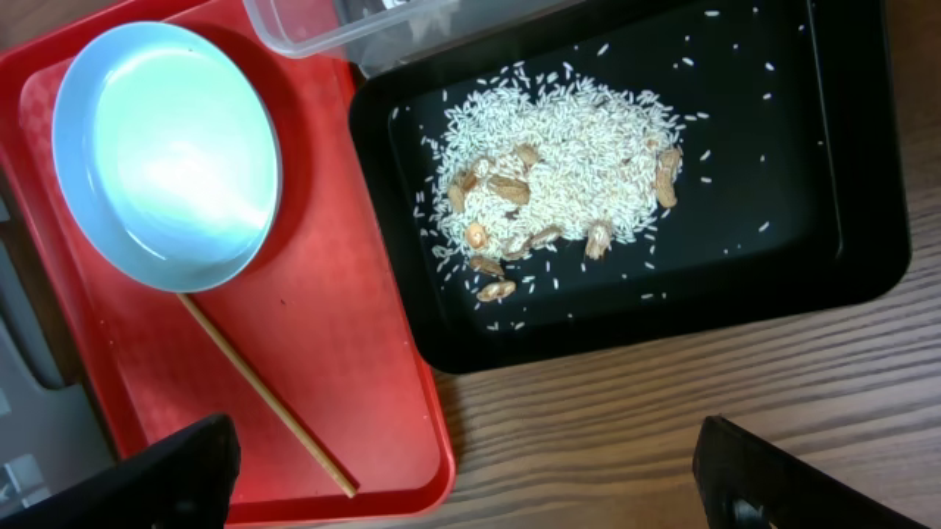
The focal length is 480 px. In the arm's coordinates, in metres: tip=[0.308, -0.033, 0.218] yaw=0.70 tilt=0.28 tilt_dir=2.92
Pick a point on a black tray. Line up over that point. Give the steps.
Black tray: at (828, 257)
Where the gripper would land: (527, 248)
Offset right in the image ≈ 0.177 m
Offset up in the image ≈ 0.002 m
Image right, in the arm's axes = (cos(yaw), sin(yaw)) = (cos(0.70), sin(0.70)) = (0.765, 0.644)
Image up, in the arm's axes = (-sin(yaw), cos(yaw)) = (-0.644, 0.765)
Move = offset right * image right + offset up * image up = 0.177 * (0.765, 0.644) + 0.002 * (-0.644, 0.765) = (0.134, 0.116) m
New position = tip + move = (0.308, -0.033) + (0.134, 0.116) = (0.442, 0.083) m
Length of the move = sqrt(0.134^2 + 0.116^2) = 0.177 m
Lined up before the move (within 0.02 m)? 0.177 >= 0.02, so no
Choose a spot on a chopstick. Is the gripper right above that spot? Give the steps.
Chopstick: at (208, 325)
Where the gripper would land: (527, 248)
Offset right in the image ≈ -0.249 m
Offset up in the image ≈ -0.072 m
Image right, in the arm's axes = (cos(yaw), sin(yaw)) = (cos(0.70), sin(0.70)) = (0.765, 0.644)
Image up, in the arm's axes = (-sin(yaw), cos(yaw)) = (-0.644, 0.765)
Move = offset right * image right + offset up * image up = -0.249 * (0.765, 0.644) + (-0.072) * (-0.644, 0.765) = (-0.144, -0.215) m
New position = tip + move = (0.308, -0.033) + (-0.144, -0.215) = (0.164, -0.248) m
Length of the move = sqrt((-0.144)^2 + (-0.215)^2) = 0.259 m
Lined up (within 0.02 m)? 0.259 >= 0.02, so no
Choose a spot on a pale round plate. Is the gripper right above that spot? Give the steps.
Pale round plate: at (168, 159)
Where the gripper would land: (527, 248)
Offset right in the image ≈ -0.266 m
Offset up in the image ≈ 0.057 m
Image right, in the arm's axes = (cos(yaw), sin(yaw)) = (cos(0.70), sin(0.70)) = (0.765, 0.644)
Image up, in the arm's axes = (-sin(yaw), cos(yaw)) = (-0.644, 0.765)
Move = offset right * image right + offset up * image up = -0.266 * (0.765, 0.644) + 0.057 * (-0.644, 0.765) = (-0.240, -0.128) m
New position = tip + move = (0.308, -0.033) + (-0.240, -0.128) = (0.068, -0.161) m
Length of the move = sqrt((-0.240)^2 + (-0.128)^2) = 0.272 m
Lined up (within 0.02 m)? 0.272 >= 0.02, so no
